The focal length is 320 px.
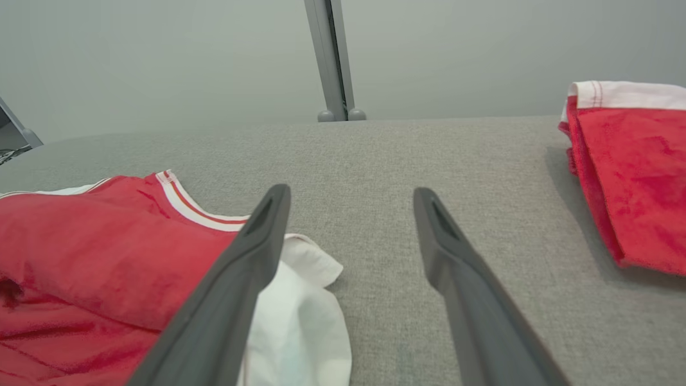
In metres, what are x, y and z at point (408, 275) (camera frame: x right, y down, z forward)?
(0.041, 0.053, 0.202)

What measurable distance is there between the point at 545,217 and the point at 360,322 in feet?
0.492

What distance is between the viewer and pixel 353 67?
0.623 meters

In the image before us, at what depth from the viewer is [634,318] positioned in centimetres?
16.2

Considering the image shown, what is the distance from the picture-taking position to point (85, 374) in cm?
18.0

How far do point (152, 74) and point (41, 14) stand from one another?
28.6 cm

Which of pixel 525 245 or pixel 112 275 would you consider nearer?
pixel 112 275

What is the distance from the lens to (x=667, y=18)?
441mm

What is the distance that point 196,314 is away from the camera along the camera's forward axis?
64 mm

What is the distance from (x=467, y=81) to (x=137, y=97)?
0.791 meters

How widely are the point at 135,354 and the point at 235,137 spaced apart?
11.03 inches

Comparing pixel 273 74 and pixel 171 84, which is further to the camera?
pixel 171 84

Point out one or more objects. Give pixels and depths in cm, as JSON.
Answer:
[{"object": "garment", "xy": [87, 257], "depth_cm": 19.2}]

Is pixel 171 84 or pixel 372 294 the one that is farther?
pixel 171 84

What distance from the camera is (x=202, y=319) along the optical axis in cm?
6.3

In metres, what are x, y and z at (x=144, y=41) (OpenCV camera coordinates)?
(-0.440, -0.336, 0.686)

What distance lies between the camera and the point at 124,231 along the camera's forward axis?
0.202 metres

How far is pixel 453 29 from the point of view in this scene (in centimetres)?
53.2
